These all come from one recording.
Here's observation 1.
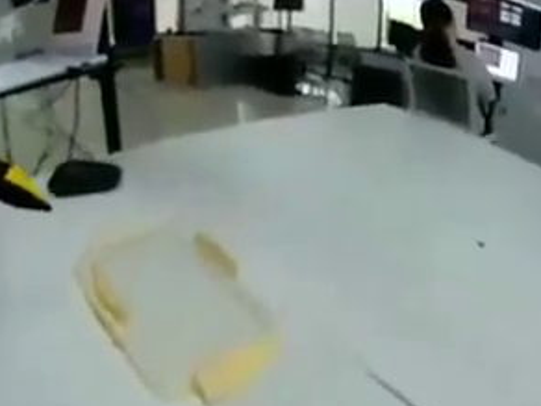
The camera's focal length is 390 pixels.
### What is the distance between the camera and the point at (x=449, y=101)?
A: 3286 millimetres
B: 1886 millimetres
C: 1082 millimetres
B

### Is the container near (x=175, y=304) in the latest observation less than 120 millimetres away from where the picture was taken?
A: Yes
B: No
B

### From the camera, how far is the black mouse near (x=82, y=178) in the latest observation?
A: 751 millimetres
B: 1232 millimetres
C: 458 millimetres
C

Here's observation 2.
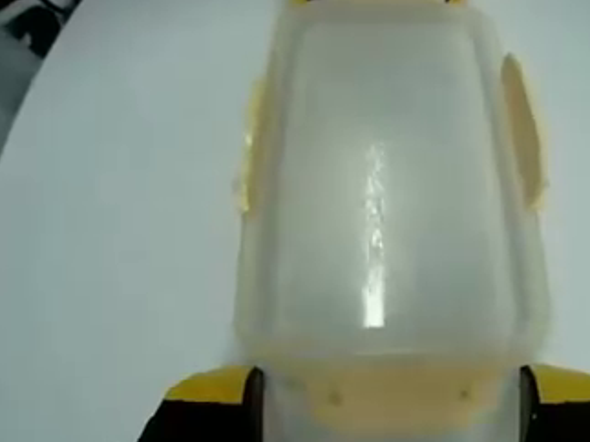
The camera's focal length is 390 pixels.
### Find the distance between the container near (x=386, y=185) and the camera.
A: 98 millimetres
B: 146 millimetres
B

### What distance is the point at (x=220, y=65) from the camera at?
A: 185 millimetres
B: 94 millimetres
A

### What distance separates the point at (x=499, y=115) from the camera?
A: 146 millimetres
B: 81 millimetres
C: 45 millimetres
A

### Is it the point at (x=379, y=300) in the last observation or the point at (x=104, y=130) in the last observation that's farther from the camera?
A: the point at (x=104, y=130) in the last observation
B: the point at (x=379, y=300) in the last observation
A

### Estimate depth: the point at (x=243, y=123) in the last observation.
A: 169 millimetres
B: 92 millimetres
A

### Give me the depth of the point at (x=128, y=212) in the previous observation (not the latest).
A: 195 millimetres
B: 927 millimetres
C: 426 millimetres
C

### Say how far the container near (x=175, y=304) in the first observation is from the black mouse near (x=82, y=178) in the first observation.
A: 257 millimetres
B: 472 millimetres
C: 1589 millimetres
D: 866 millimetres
A

